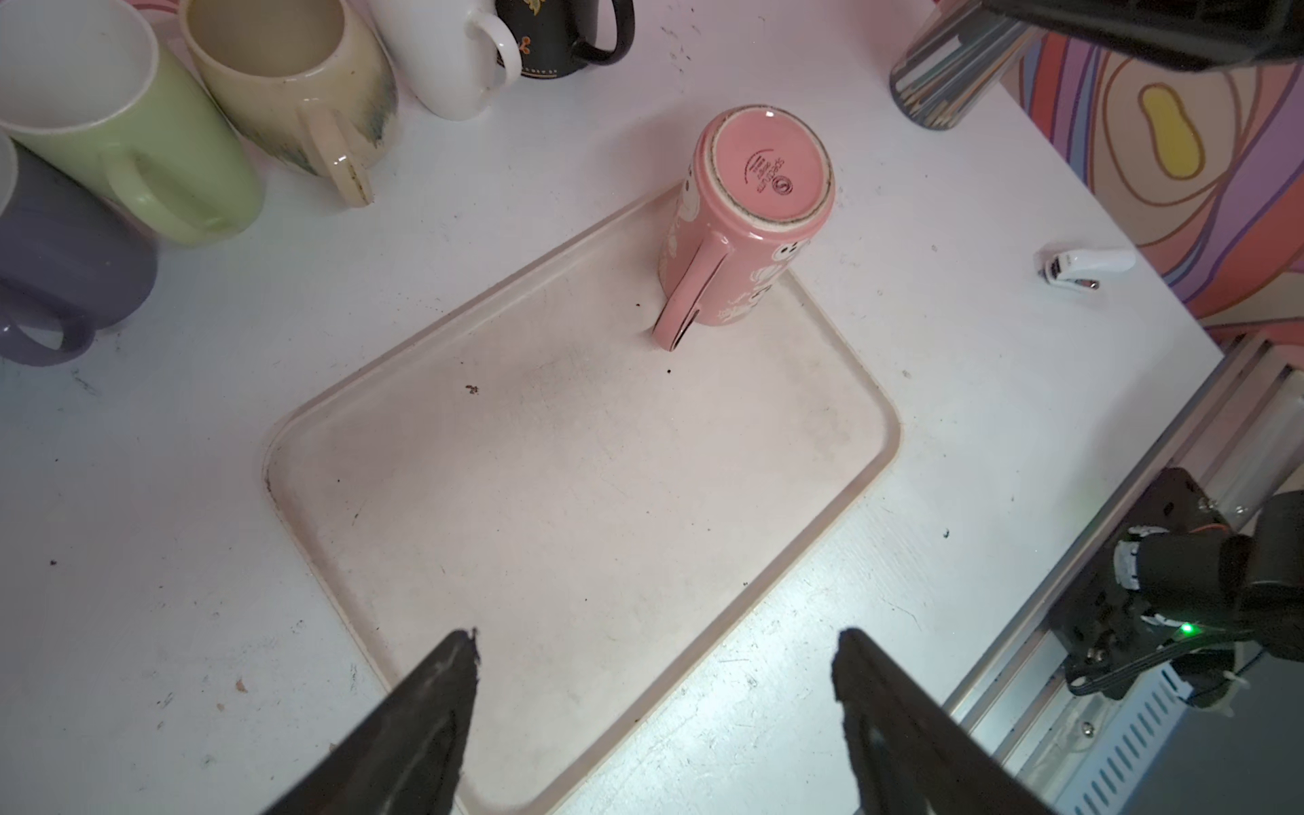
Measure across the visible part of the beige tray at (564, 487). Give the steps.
Physical size ≈ 38.7 cm
Opposite edges: (362, 649), (842, 343)
Apparent size = √((842 − 362)² + (649 − 343)²) = 569 px
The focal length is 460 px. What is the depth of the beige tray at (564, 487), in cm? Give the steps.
Depth = focal length × physical size ÷ apparent size = 460 × 38.7 ÷ 569 = 31.3 cm
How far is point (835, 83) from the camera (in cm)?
44.4
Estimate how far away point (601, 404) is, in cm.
32.9
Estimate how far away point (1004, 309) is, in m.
0.417
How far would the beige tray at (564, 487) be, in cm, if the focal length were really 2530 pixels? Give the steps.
Depth = focal length × physical size ÷ apparent size = 2530 × 38.7 ÷ 569 = 172.1 cm
